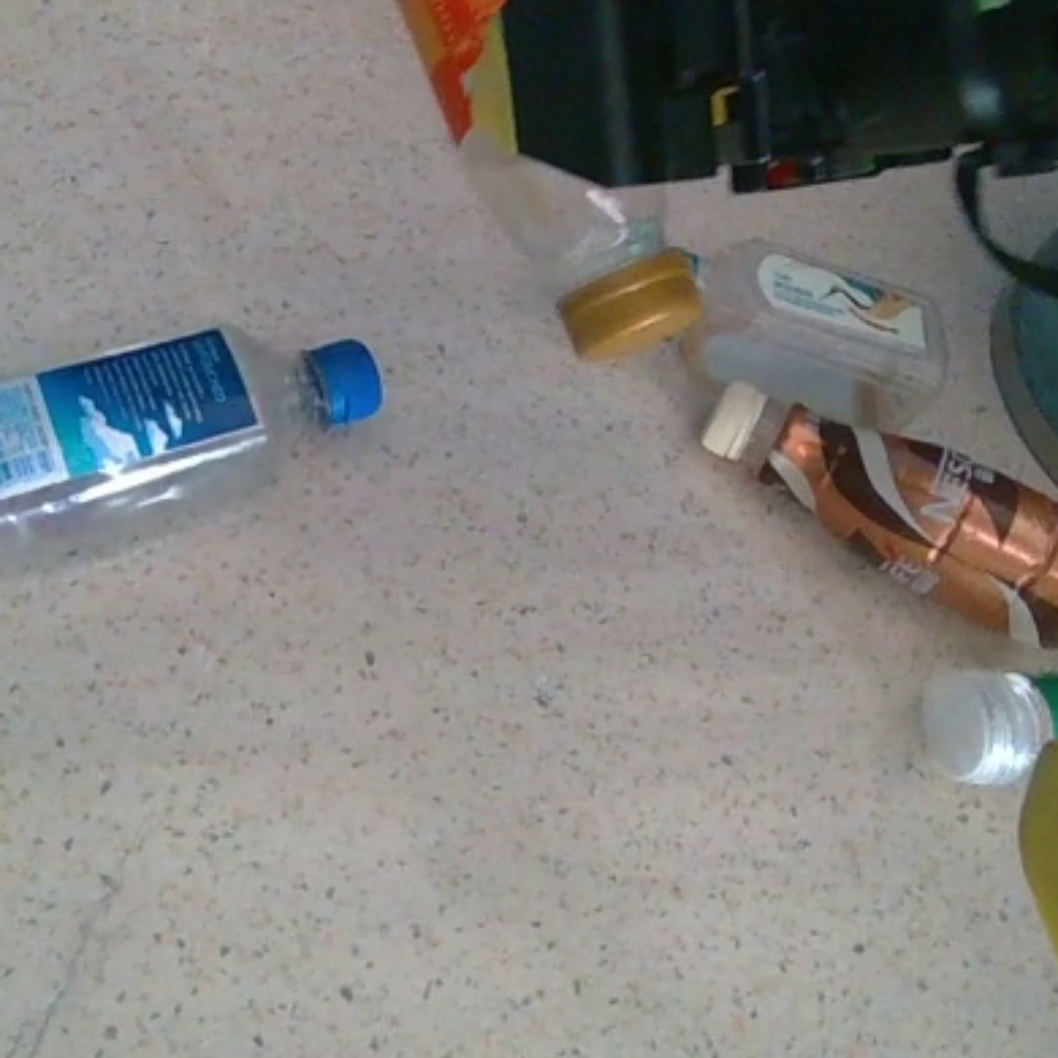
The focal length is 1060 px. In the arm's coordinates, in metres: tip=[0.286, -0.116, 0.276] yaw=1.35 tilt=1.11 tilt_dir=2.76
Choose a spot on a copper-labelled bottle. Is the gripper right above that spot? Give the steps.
Copper-labelled bottle: pixel (934, 516)
Going straight down, the gripper lands at: (238, 1028)
Gap right in the image ≈ 0.238 m
Gap up in the image ≈ 0.175 m
Image right, in the arm's axes = (cos(yaw), sin(yaw)) = (cos(1.35), sin(1.35)) = (0.219, 0.976)
Image up, in the arm's axes = (-sin(yaw), cos(yaw)) = (-0.976, 0.219)
Move = gap right × image right + gap up × image up = 0.238 × (0.219, 0.976) + 0.175 × (-0.976, 0.219) = (-0.119, 0.271) m
Goal = tip + move = (0.286, -0.116) + (-0.119, 0.271) = (0.167, 0.155) m
Distance to move = √((-0.119)² + 0.271²) = 0.296 m
Lined up (within 0.02 m)? 0.296 ≥ 0.02, so no
